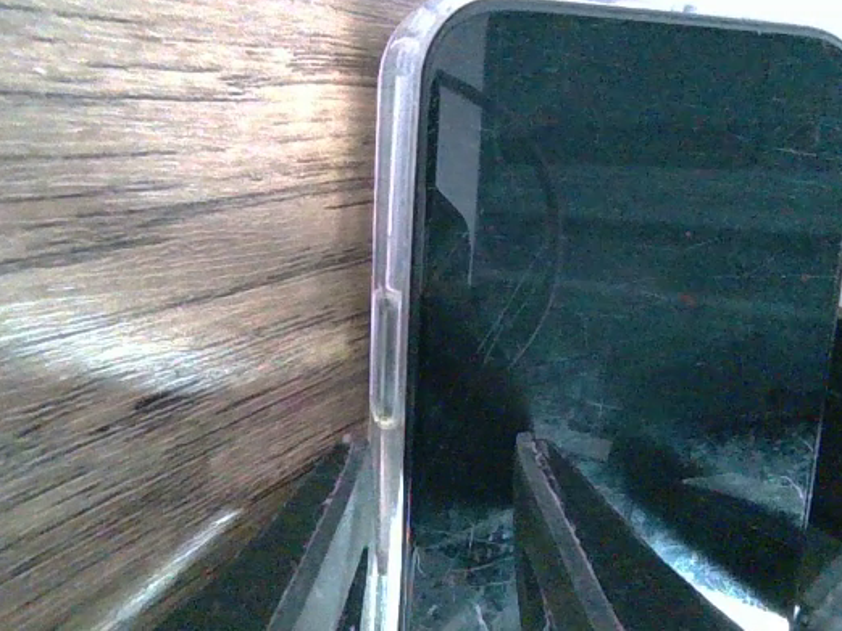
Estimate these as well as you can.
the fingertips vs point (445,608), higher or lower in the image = higher
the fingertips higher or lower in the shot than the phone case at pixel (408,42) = lower
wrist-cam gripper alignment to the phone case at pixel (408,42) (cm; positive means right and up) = (-0.5, 6.1)
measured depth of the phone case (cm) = 8.7
